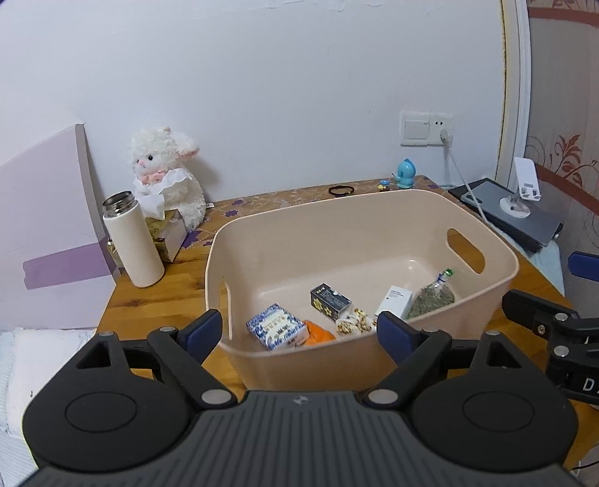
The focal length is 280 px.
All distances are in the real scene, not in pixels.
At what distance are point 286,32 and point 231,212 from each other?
0.422 meters

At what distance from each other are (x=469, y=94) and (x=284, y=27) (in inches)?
20.67

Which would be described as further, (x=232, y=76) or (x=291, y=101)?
(x=291, y=101)

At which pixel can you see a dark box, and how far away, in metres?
(331, 301), 0.332 metres

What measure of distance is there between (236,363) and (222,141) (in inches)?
21.04

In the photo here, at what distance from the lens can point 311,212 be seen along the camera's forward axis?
351 mm

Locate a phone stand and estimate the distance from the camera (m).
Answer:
(521,210), 0.577 m

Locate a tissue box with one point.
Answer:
(167, 229)

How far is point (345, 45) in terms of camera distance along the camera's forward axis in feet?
1.689

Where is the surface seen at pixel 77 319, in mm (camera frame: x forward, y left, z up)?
(625, 657, -222)

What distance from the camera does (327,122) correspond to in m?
0.615

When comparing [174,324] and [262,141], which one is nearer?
[174,324]

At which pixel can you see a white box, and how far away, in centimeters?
(394, 302), 33.1 centimeters

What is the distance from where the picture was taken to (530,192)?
0.513 meters

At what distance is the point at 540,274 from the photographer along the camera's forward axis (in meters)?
0.347

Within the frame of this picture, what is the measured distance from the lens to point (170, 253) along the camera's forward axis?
0.466m

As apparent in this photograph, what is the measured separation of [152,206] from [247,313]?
275mm

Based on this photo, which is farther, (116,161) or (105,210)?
(116,161)

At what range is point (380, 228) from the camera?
380 millimetres

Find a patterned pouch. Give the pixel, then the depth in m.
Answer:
(353, 326), 0.295 m

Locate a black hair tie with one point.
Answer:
(341, 190)

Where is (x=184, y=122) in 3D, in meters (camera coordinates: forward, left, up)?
(0.555, 0.257, 0.269)

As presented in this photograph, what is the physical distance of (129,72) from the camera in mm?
457
